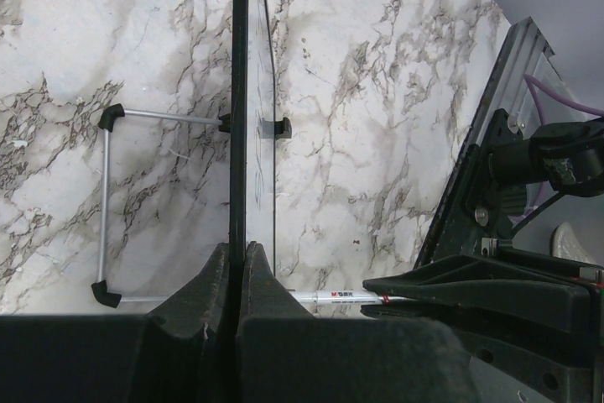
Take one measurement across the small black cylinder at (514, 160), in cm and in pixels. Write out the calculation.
Real size ≈ 5.7 cm
Opposite edges: (510, 144), (520, 184)
Apparent size = √((520 - 510)² + (184 - 144)²) = 41 px
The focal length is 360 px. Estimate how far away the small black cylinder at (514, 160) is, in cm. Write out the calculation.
Depth = focal length × real size / apparent size = 360 × 5.7 / 41 = 50.0 cm
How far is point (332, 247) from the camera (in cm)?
38.7
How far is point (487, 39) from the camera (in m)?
0.578
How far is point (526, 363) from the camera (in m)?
0.190
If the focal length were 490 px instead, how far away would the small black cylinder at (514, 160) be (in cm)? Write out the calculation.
Depth = focal length × real size / apparent size = 490 × 5.7 / 41 = 68.1 cm
